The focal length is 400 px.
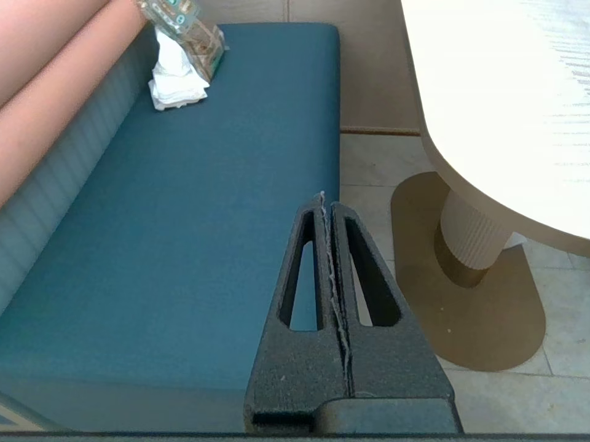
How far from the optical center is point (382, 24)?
4.551 ft

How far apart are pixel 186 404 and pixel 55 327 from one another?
0.235m

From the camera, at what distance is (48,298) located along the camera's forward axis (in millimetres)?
640

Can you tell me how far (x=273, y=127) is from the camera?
93.2 centimetres

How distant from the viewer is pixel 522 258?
1.245 m

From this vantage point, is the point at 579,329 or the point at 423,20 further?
the point at 579,329

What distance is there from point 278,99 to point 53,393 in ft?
2.565

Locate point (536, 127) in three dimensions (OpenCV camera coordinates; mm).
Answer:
(250, -97, 418)

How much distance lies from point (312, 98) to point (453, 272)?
633 millimetres

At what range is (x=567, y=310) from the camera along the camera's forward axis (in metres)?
1.133

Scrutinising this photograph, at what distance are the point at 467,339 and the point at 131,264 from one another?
0.873 metres

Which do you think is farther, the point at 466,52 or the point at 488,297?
the point at 488,297

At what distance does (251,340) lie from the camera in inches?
22.89

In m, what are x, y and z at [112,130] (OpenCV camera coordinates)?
(-0.427, -0.212, 0.923)

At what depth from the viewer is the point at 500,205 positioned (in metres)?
0.345

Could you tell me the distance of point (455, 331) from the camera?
1089 mm

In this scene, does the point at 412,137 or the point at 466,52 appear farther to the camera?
the point at 412,137

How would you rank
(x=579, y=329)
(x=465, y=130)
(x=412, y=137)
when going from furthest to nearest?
(x=412, y=137) > (x=579, y=329) > (x=465, y=130)

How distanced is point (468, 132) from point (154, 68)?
0.883m

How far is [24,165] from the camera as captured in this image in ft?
1.956

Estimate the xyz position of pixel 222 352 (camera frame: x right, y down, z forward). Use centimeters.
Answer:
(-10.5, 18.8, 57.1)

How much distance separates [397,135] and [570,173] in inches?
54.76

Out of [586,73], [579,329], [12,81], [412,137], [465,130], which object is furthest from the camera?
[412,137]
